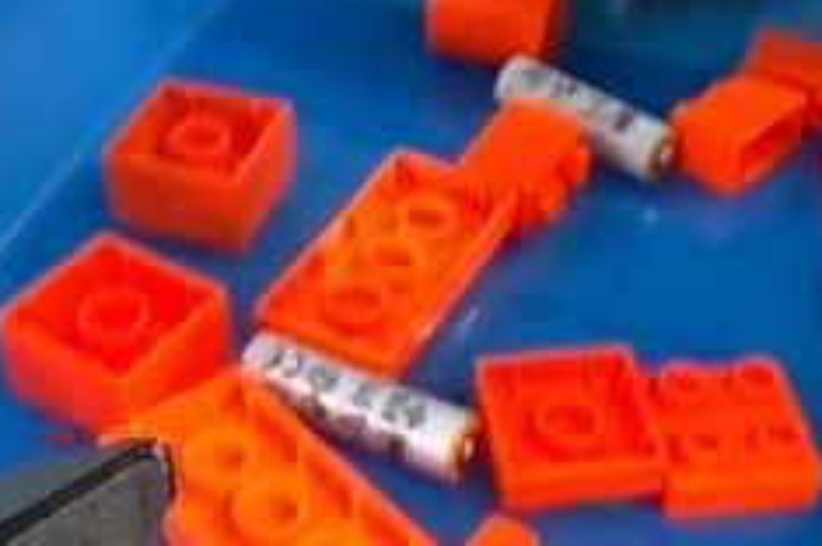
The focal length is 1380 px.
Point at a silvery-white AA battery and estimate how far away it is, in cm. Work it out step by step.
Location: (634, 141)
Edges: (500, 70), (670, 161)
Size in the image = sqrt((670 - 500)^2 + (161 - 70)^2) = 193 px
Actual size ≈ 4.6 cm
Depth = focal length * actual size / size in the image = 1380 * 4.6 / 193 = 32.9 cm
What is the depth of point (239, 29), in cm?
34.6
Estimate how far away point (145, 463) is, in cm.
9.8
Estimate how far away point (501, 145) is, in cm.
29.9
